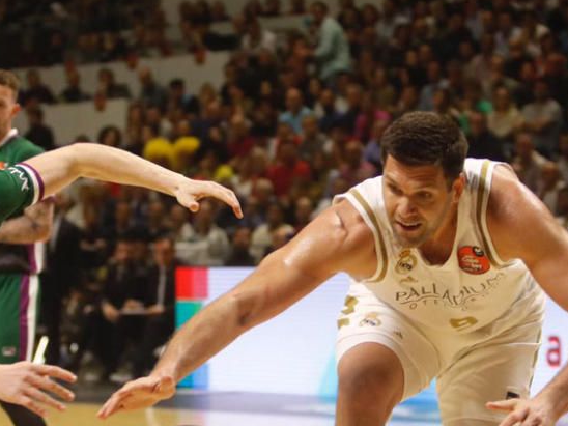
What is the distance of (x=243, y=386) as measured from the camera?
46.3 ft

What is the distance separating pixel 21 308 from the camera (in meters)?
7.43

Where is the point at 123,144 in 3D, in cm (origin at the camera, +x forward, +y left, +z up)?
(1826, 197, 84)

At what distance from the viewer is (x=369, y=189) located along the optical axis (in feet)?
15.0

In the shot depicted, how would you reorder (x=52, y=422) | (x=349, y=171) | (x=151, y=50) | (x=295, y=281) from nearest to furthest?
(x=295, y=281)
(x=52, y=422)
(x=349, y=171)
(x=151, y=50)

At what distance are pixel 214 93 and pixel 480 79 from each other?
364 centimetres

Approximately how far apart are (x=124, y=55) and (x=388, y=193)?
17.0 metres

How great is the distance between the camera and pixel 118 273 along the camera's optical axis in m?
14.9

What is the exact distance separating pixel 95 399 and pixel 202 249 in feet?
7.10

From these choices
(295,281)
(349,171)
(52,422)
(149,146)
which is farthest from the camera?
(149,146)

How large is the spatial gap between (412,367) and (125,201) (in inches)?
451

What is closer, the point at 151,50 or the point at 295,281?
the point at 295,281

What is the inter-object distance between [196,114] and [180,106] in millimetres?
301

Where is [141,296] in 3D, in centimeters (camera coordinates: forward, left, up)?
(1477, 142, -84)

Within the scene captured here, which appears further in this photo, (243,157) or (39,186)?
(243,157)

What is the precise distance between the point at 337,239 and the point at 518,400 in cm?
89

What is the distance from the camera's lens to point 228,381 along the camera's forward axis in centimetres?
1421

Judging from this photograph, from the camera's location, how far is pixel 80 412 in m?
12.8

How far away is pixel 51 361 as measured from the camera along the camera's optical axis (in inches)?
497

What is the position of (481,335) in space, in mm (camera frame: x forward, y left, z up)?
(4899, -649, -402)

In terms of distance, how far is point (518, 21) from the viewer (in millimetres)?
16879

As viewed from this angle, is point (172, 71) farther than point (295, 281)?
Yes

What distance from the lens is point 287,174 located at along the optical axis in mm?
15812
